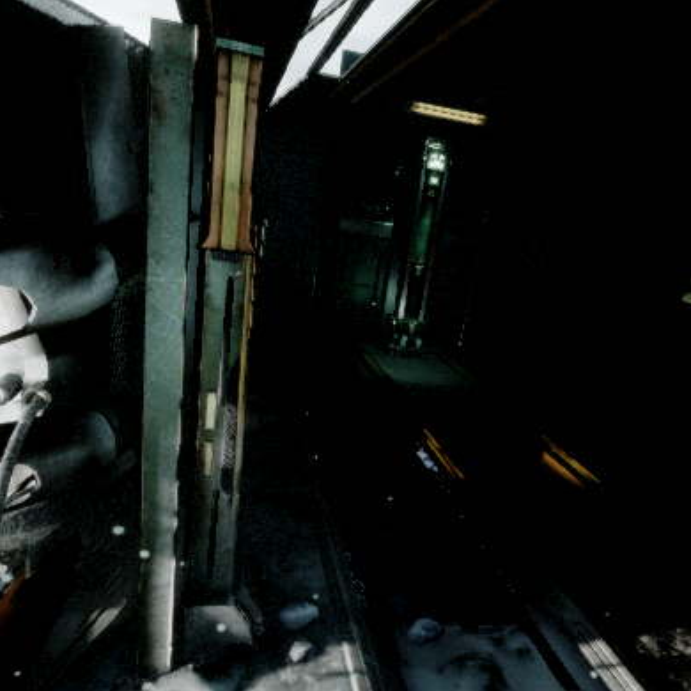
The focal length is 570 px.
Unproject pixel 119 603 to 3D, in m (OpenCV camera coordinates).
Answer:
(-1.17, 1.35, 2.88)

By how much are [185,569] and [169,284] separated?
170 cm

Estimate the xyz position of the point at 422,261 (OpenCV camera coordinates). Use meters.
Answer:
(1.51, -1.57, 11.07)

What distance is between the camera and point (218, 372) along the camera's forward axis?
7.21ft

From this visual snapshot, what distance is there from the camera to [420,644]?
3518 mm

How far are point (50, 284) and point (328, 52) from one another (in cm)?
475

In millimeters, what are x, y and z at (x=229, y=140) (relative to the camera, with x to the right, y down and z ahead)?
(-362, -635, 1870)

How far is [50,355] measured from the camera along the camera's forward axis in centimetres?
234

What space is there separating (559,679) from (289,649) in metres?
1.81

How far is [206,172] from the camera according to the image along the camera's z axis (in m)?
2.64

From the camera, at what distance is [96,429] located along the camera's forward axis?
7.99 feet

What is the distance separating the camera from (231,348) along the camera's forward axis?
2165mm

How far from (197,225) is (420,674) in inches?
109

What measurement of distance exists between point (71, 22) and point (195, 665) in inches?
104

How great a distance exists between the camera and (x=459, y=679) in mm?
3149

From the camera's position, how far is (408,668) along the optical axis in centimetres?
322

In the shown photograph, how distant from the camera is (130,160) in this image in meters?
2.33

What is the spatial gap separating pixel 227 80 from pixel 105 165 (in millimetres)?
657
